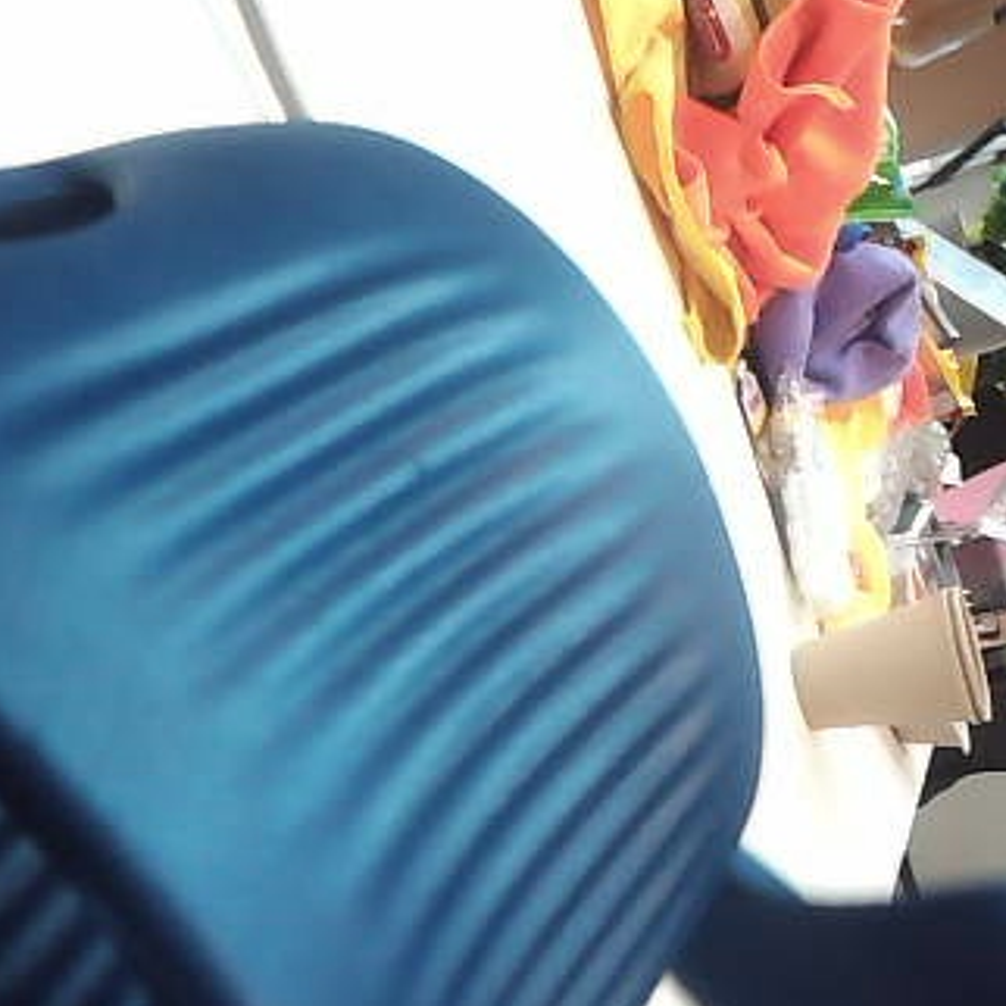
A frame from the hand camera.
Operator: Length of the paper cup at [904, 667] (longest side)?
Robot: 4.0 inches
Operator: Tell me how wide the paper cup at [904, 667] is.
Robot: 2.5 inches
